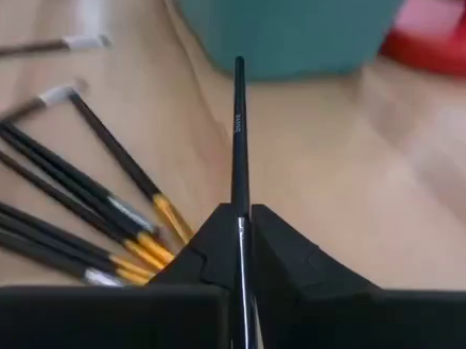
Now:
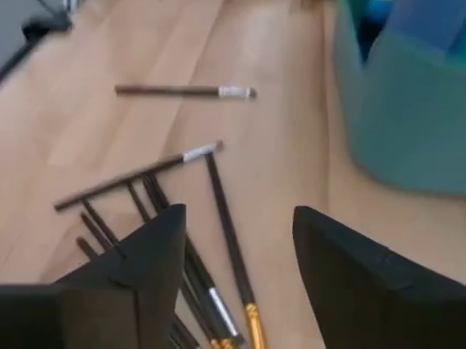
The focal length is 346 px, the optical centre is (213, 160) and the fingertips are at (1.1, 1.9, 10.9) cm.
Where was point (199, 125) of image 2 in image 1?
[50, 76]
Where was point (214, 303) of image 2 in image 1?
[116, 208]
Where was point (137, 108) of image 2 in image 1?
out of view
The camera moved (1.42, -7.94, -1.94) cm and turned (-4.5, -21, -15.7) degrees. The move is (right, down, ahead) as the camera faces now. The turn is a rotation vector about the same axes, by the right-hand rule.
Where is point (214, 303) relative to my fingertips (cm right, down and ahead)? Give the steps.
Match in image 1: (116, 208)
Lens distortion: small
Corrected for the turn = (116, 208) rotated by (4.5, 21, 15.7) degrees = (239, 170)
Disparity in y = 170 − 303 = -133 px
Pixels from centre = 170 − 160 = 10 px
Depth = (focal length × move down − pixels from centre × move ahead) / disparity = (346 × (-7.94) − 10 × (-1.94)) / (-133) = (-2747.24 − (-19.4)) / (-133) = -2727.84 / (-133) = 20.5 cm
Right of the camera = (x − centre x) × depth / focal length = (214 − 213) × 20.5 / 346 = 0.1 cm
Down from the camera = (y − centre y) × depth / focal length = (303 − 160) × 20.5 / 346 = 8.5 cm
From the fingertips = (right, down, depth) − fingertips = (0.1, 8.5, 20.5) − (1.1, 1.9, 10.9) = (-1.0, 6.6, 9.6) cm
Would the fingertips close on that exact spot? no
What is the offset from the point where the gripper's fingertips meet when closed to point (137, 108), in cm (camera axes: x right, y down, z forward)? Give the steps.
Match in image 1: out of view, so can't triangulate
Estimated depth ≈ 33.2 cm
Right of the camera = (x − centre x) × depth / focal length = (137 − 213) × 33.2 / 346 = -7.3 cm
Down from the camera = (y − centre y) × depth / focal length = (108 − 160) × 33.2 / 346 = -5.0 cm
From the fingertips = (right, down, depth) − fingertips = (-7.3, -5.0, 33.2) − (1.1, 1.9, 10.9) = (-8.4, -6.9, 22.3) cm
Would the fingertips close on that exact spot? no
